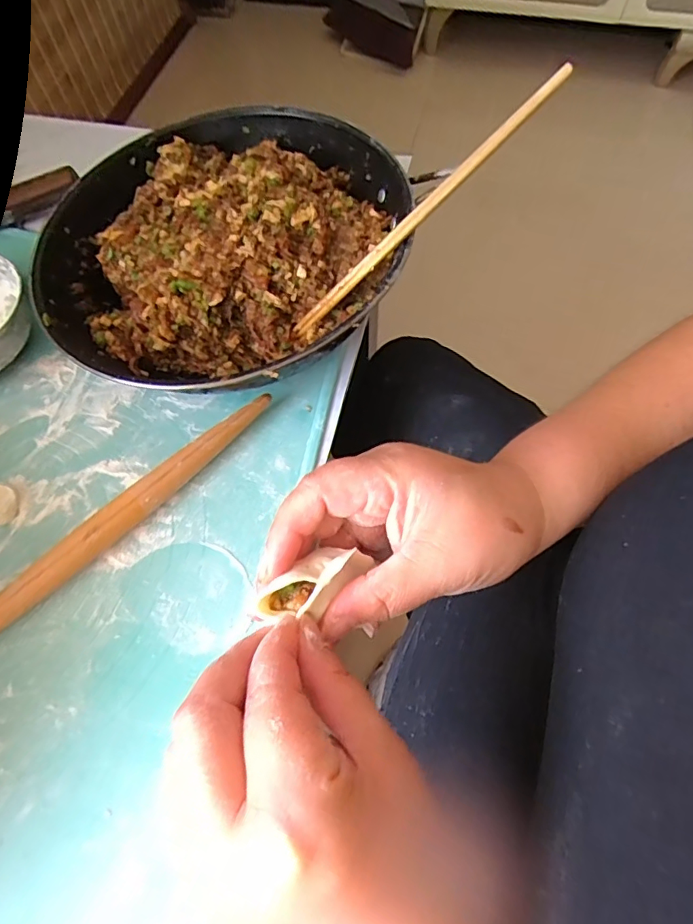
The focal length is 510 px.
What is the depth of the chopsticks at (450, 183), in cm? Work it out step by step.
Endpoints: (295, 336), (572, 65)
Physical size ≈ 29.3 cm
Size in the image = √((572 − 295)² + (336 − 65)²) = 388 px
Depth = focal length × physical size ÷ size in the image = 510 × 29.3 ÷ 388 = 38.5 cm
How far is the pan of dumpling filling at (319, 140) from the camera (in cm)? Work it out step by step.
Endpoints: (34, 251), (410, 251)
Physical size ≈ 33.9 cm
Size in the image = 410 − 34 = 376 px
Depth = focal length × physical size ÷ size in the image = 510 × 33.9 ÷ 376 = 46.0 cm
